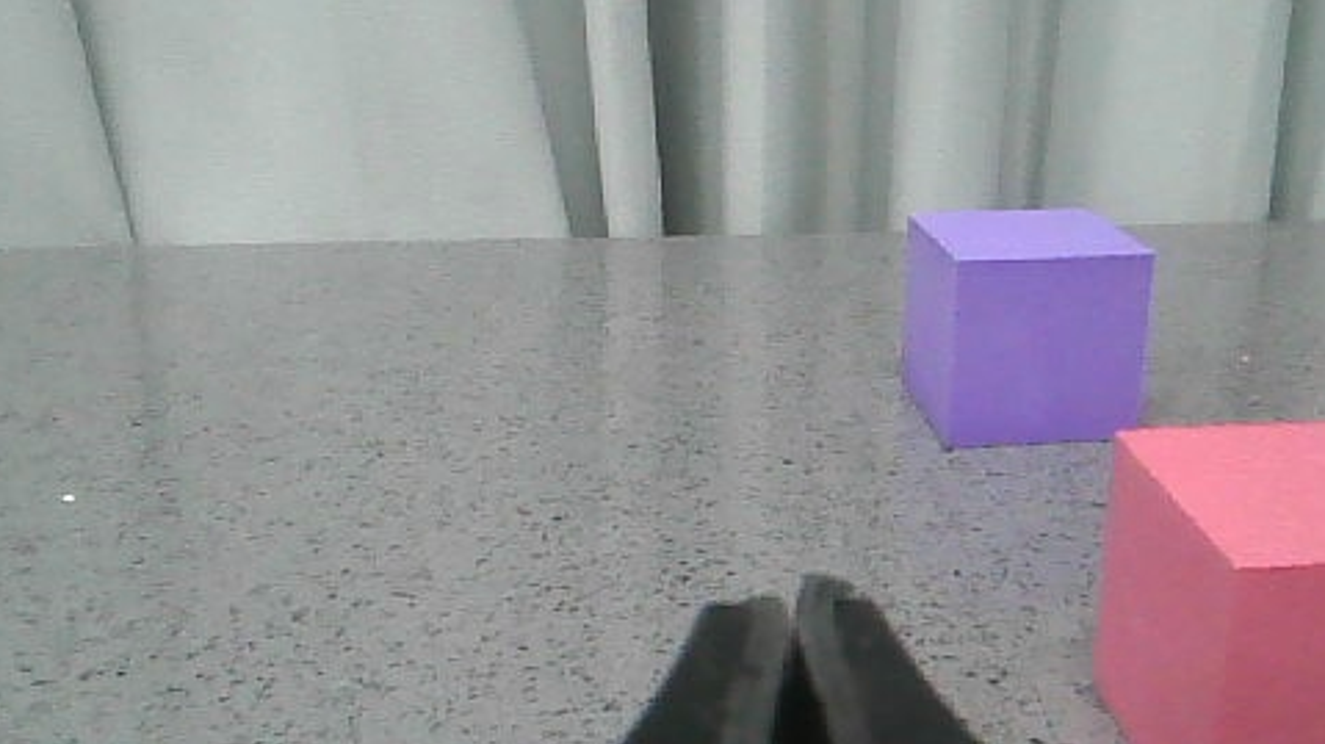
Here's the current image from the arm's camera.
The estimated width of the purple cube is 7.7 cm.
